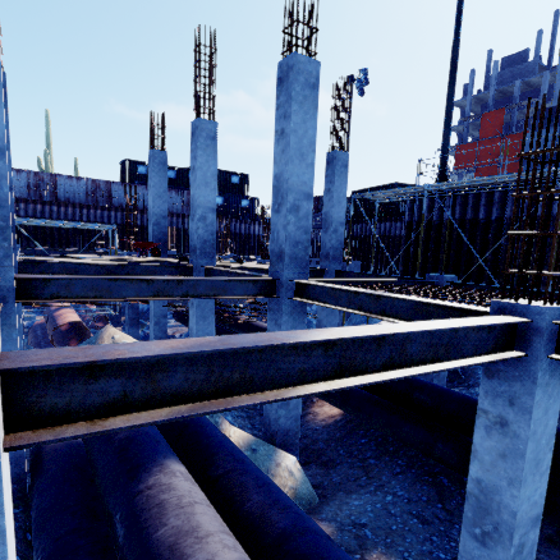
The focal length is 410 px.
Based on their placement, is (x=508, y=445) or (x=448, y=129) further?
(x=448, y=129)

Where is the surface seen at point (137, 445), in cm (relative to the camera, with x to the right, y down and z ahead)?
(-174, 204, 495)

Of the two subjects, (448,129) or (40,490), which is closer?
(40,490)

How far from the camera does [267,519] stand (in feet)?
13.3

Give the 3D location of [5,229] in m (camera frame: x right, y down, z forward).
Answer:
(-3.70, -0.66, 5.86)

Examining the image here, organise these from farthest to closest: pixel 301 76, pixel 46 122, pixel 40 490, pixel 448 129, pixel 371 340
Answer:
pixel 46 122, pixel 448 129, pixel 301 76, pixel 40 490, pixel 371 340

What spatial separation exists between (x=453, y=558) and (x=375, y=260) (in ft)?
84.3

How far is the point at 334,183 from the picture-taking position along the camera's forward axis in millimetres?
14839

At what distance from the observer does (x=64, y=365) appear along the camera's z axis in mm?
1892

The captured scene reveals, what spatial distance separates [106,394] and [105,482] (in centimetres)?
321

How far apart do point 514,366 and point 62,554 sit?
5.14m

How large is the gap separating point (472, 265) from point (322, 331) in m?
13.9

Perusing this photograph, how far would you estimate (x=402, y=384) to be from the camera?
337 inches

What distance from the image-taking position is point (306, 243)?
8388mm

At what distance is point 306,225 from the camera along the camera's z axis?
8.35 meters

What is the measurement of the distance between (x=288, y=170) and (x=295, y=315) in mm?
2825

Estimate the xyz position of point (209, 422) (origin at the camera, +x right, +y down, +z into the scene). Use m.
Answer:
(-1.13, 2.32, 6.49)

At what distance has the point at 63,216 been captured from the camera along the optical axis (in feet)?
107

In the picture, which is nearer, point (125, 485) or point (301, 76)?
point (125, 485)

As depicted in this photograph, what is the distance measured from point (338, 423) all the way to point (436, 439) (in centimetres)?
423

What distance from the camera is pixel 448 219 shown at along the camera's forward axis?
52.0 feet

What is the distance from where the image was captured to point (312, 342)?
260cm

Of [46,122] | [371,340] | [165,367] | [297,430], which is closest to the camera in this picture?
[165,367]
